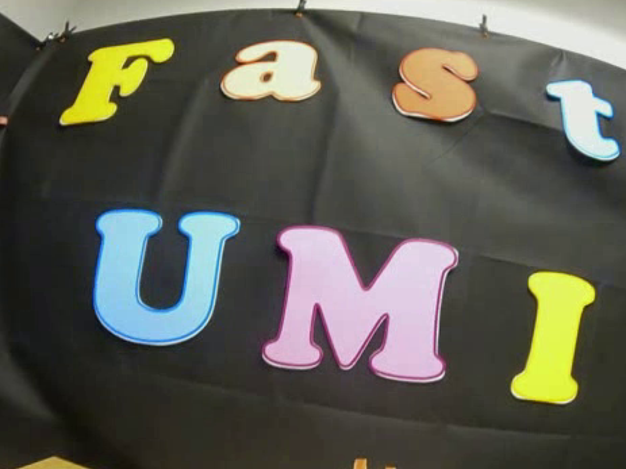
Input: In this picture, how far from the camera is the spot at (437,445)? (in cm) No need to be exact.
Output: 72
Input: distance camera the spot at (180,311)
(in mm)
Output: 850
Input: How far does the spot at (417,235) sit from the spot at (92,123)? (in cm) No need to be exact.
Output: 88
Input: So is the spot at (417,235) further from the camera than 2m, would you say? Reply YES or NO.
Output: NO.
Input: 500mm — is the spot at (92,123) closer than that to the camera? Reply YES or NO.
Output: NO.
